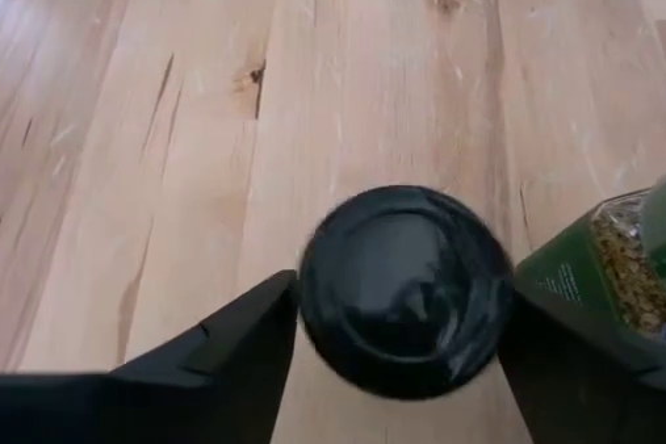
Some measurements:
If this image were spun half a turn, would the gripper appear right of the green-lidded jar?
yes
Which way should the green-lidded jar slide to reach the farther side edge of the photo, right or left?
left
